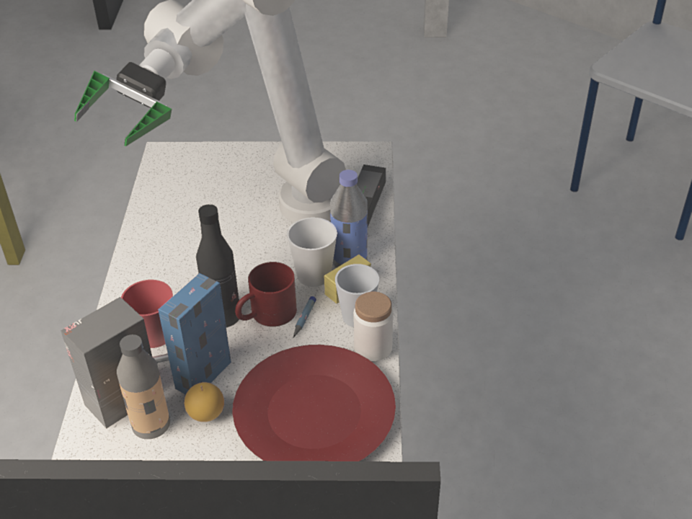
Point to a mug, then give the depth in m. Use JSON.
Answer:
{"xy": [273, 303], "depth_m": 1.531}

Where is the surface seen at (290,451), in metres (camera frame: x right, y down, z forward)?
(-0.082, 0.282, 1.370)

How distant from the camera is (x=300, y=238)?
1639 millimetres

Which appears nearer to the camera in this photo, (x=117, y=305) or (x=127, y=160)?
(x=117, y=305)

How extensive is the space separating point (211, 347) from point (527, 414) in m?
1.239

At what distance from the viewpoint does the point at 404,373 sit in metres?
2.548

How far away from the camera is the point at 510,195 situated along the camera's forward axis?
3.116 metres

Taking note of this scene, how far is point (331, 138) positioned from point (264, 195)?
1577 millimetres

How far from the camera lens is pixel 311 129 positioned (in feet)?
5.378

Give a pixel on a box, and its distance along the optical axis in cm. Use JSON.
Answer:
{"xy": [195, 333], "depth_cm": 138.6}

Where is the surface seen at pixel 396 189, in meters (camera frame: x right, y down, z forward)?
(0.171, -0.237, 3.150)

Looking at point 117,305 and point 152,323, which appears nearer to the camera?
point 117,305

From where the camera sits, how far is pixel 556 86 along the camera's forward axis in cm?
361.3

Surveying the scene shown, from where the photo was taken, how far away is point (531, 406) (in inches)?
96.82

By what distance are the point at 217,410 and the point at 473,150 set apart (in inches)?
82.97

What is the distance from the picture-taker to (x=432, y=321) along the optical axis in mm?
2691

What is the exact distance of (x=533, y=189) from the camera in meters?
3.140

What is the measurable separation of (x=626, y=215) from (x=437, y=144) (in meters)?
0.712

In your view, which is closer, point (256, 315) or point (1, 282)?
point (256, 315)
